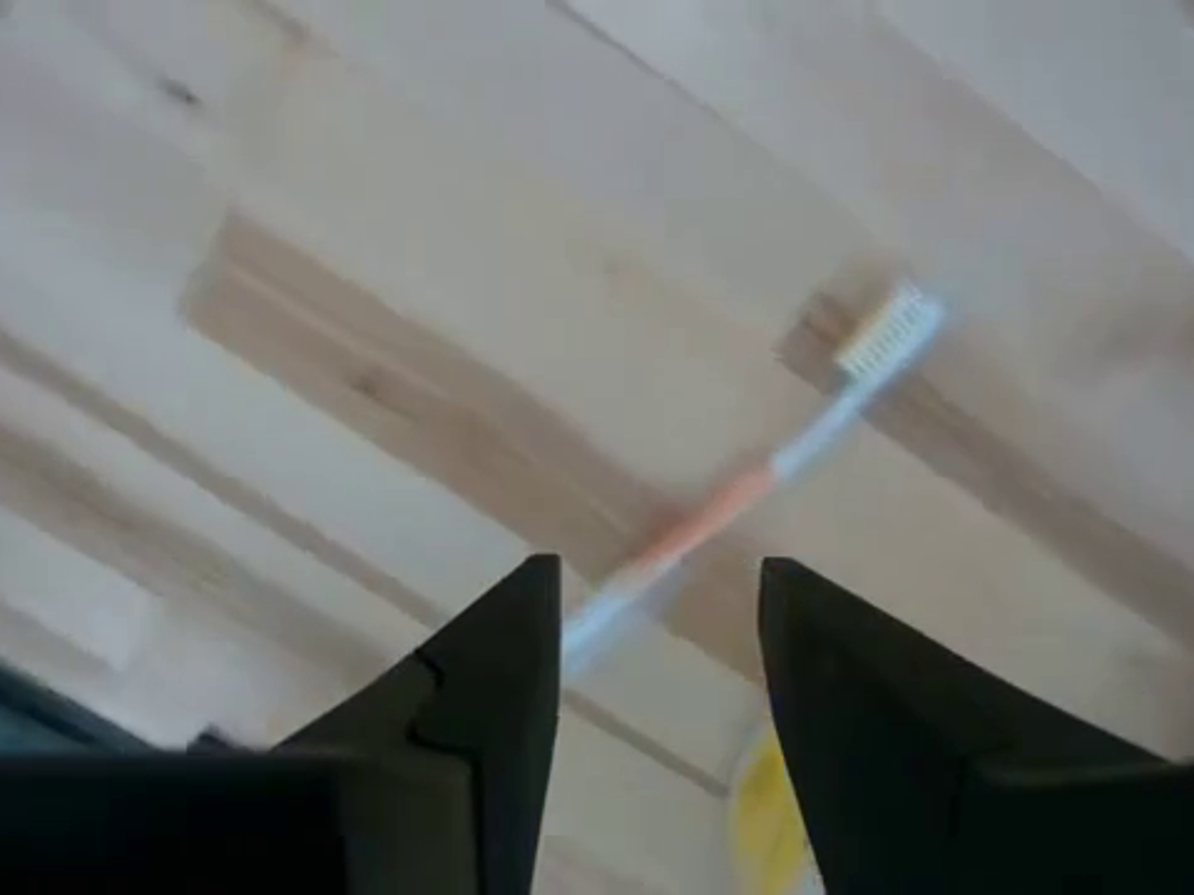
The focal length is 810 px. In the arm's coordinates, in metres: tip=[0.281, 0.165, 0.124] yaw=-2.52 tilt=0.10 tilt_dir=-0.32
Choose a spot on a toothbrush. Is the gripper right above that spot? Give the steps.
Toothbrush: at (896, 334)
Where the gripper would land: (648, 385)
Gap right in the image ≈ 0.070 m
Gap up in the image ≈ 0.015 m
Image right, in the arm's axes = (cos(yaw), sin(yaw)) = (cos(-2.52), sin(-2.52)) = (-0.813, -0.582)
Image up, in the arm's axes = (-sin(yaw), cos(yaw)) = (0.582, -0.813)
Move = gap right * image right + gap up * image up = 0.070 * (-0.813, -0.582) + 0.015 * (0.582, -0.813) = (-0.048, -0.053) m
Target = tip + move = (0.281, 0.165) + (-0.048, -0.053) = (0.233, 0.112) m
Distance to move = sqrt((-0.048)^2 + (-0.053)^2) = 0.072 m
Lined up (within 0.02 m)? 0.072 >= 0.02, so no
